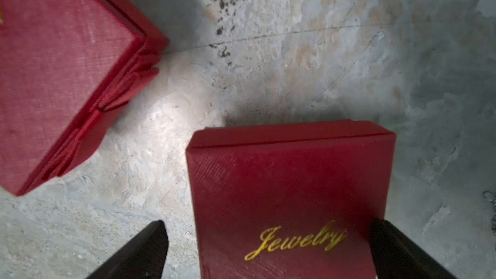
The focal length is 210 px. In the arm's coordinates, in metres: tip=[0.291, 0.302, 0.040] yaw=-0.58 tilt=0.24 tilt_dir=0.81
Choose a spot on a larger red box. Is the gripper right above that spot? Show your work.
Larger red box: pixel (31, 56)
Going straight down, the gripper lands at: (265, 233)
Offset right in the picture ≈ -0.080 m
Offset up in the picture ≈ 0.071 m
Picture right, in the arm's axes = (cos(yaw), sin(yaw)) = (cos(-0.58), sin(-0.58)) = (0.836, -0.548)
Picture up, in the arm's axes = (-sin(yaw), cos(yaw)) = (0.548, 0.836)
Move = offset right · picture right + offset up · picture up = -0.080 · (0.836, -0.548) + 0.071 · (0.548, 0.836) = (-0.028, 0.103) m
New position = tip + move = (0.291, 0.302) + (-0.028, 0.103) = (0.263, 0.405) m
Distance to move = √((-0.028)² + 0.103²) = 0.107 m
Lined up (within 0.02 m)? 0.107 ≥ 0.02, so no
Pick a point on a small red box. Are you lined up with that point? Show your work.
Small red box: pixel (286, 203)
Going straight down, the gripper lands at: (265, 233)
Offset right in the picture ≈ 0.008 m
Offset up in the picture ≈ 0.016 m
Picture right, in the arm's axes = (cos(yaw), sin(yaw)) = (cos(-0.58), sin(-0.58)) = (0.836, -0.548)
Picture up, in the arm's axes = (-sin(yaw), cos(yaw)) = (0.548, 0.836)
Move = offset right · picture right + offset up · picture up = 0.008 · (0.836, -0.548) + 0.016 · (0.548, 0.836) = (0.015, 0.009) m
New position = tip + move = (0.291, 0.302) + (0.015, 0.009) = (0.306, 0.311) m
Distance to move = √(0.015² + 0.009²) = 0.017 m
Lined up (within 0.02 m)? 0.017 < 0.02, so yes
